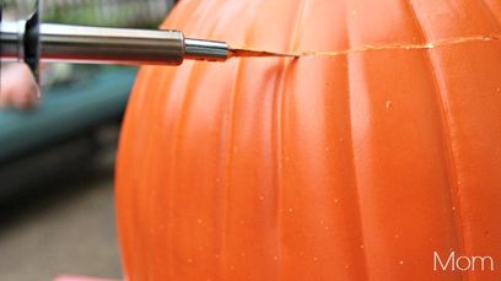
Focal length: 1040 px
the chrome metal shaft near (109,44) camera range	14.8 inches.
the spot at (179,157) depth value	17.8 inches.
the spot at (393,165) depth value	16.3 inches.
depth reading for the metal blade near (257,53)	16.9 inches.
